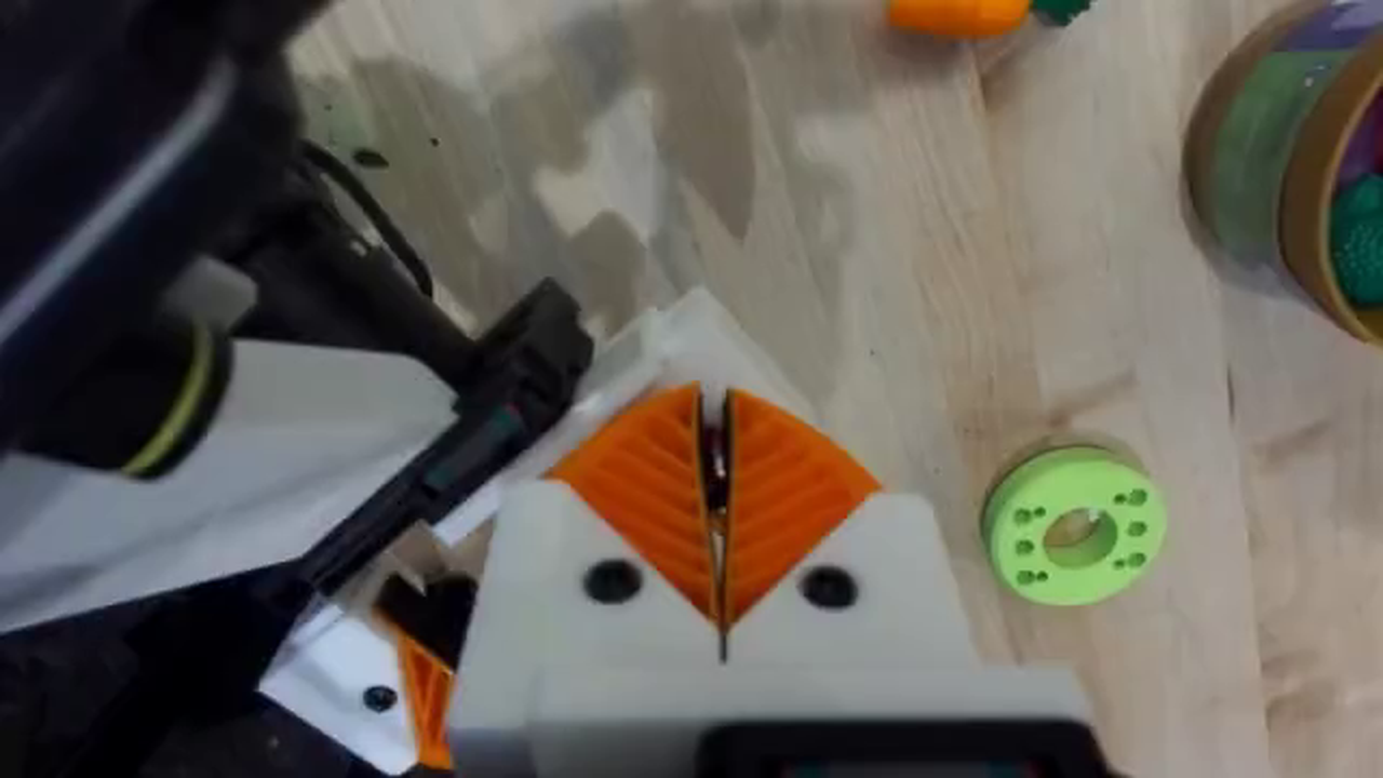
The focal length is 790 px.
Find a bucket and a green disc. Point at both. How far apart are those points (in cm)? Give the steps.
Bucket: at (1276, 139), depth ≈ 28.8 cm
Green disc: at (1072, 508), depth ≈ 39.8 cm
Offset in the image plane ≈ 15.5 cm
Depth offset = 39.8 - 28.8 = 11.0 cm
Straight-line distance = √(offset in the image plane² + depth offset²) = √(15.5² + 11.0²) = 19.0 cm
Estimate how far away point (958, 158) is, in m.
0.35
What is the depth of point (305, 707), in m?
0.23
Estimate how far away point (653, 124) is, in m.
0.35
